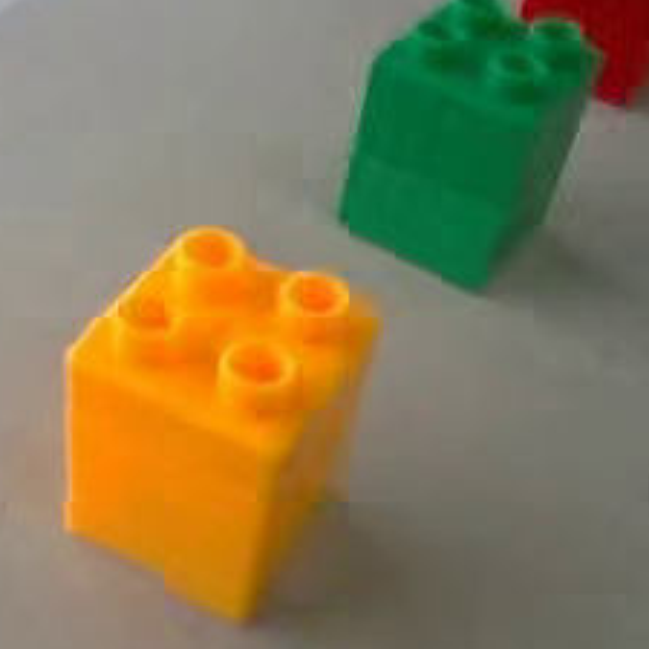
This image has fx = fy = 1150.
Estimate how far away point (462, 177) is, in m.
0.199
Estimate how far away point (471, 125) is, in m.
0.193
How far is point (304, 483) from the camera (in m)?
0.154
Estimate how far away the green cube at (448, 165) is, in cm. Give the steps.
True size ≈ 4.6 cm
Opposite edges: (413, 261), (508, 10)
Apparent size = sqrt((508 - 413)^2 + (261 - 10)^2) = 268 px
Depth = focal length * true size / apparent size = 1150 * 4.6 / 268 = 19.7 cm
